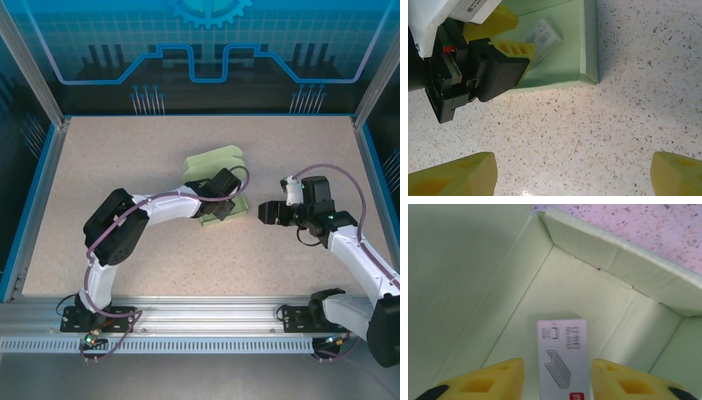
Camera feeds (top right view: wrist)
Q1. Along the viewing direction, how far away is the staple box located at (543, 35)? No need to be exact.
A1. 258 millimetres

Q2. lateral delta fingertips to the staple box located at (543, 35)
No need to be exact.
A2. left: 32 millimetres

